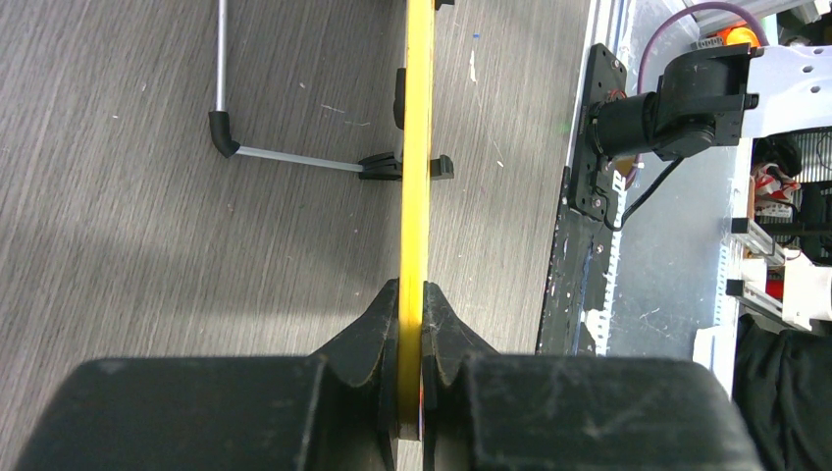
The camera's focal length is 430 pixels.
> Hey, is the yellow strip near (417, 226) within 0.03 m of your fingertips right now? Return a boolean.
false
